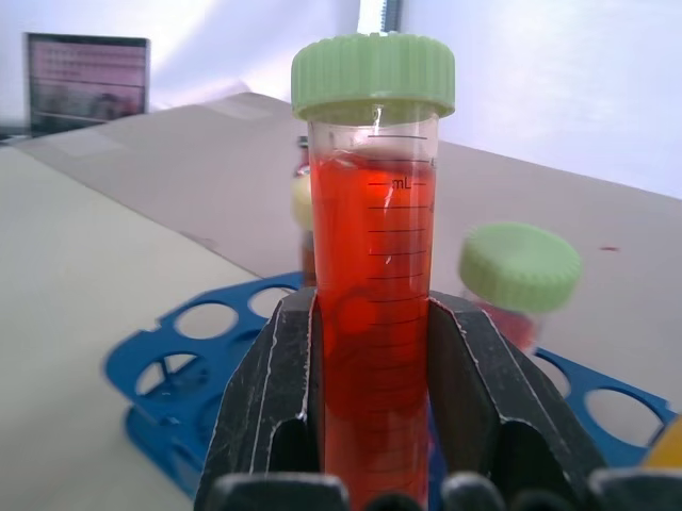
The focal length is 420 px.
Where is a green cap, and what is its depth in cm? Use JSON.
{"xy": [519, 266], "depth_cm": 12.4}
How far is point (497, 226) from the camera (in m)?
0.14
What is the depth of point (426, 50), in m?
0.07
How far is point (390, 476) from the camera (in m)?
0.09
